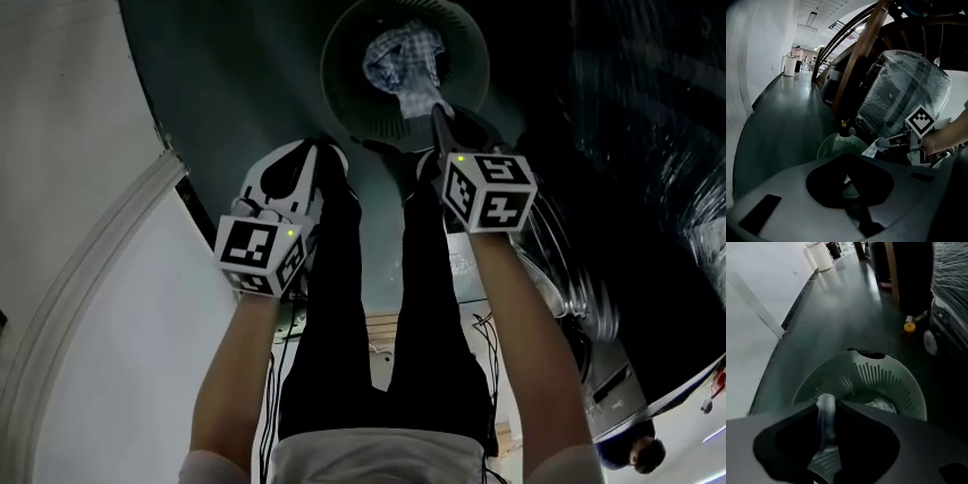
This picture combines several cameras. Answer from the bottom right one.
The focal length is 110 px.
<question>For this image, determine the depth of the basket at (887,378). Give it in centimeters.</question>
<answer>Its depth is about 38.7 cm.</answer>
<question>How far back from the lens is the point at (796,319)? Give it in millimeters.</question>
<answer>Its depth is about 1254 mm.</answer>
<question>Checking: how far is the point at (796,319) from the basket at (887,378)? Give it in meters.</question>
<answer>They're about 1.282 m apart.</answer>
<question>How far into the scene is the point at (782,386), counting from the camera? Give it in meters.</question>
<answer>About 0.754 m.</answer>
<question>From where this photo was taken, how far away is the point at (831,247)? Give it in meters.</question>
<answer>2.819 m.</answer>
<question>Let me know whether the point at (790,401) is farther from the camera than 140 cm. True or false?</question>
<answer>false</answer>
